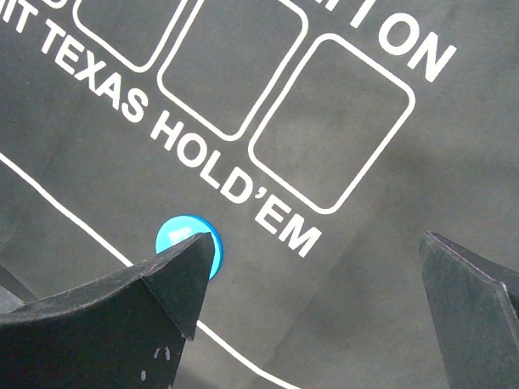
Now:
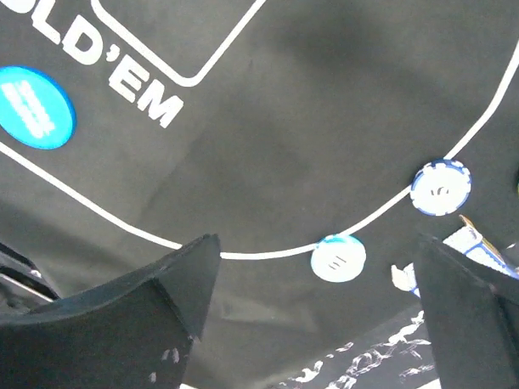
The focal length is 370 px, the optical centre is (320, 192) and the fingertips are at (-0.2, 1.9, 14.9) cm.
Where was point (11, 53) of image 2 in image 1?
[180, 204]
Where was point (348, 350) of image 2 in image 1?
out of view
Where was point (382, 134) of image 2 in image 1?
out of view
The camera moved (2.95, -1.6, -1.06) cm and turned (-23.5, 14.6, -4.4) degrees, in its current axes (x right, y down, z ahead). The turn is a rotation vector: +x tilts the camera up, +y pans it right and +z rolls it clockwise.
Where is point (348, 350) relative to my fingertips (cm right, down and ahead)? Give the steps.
Match in image 1: out of view, so can't triangulate
Estimated depth: about 35.7 cm
Right of the camera: about 2.8 cm
Down from the camera: about 15.4 cm
Offset = (right, down, depth) - fingertips = (2.8, 15.4, 35.7) - (-0.2, 1.9, 14.9) = (3.0, 13.5, 20.8) cm
Between the fingers? no
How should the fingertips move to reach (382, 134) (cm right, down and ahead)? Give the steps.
Match in image 1: out of view, so can't triangulate
Estimated depth: about 24.1 cm
Right of the camera = (x - centre x) * depth / focal length = (382 - 320) * 24.1 / 370 = 4.0 cm
Down from the camera = (y - centre y) * depth / focal length = (134 - 192) * 24.1 / 370 = -3.8 cm
Offset = (right, down, depth) - fingertips = (4.0, -3.8, 24.1) - (-0.2, 1.9, 14.9) = (4.2, -5.7, 9.2) cm
Between the fingers? no
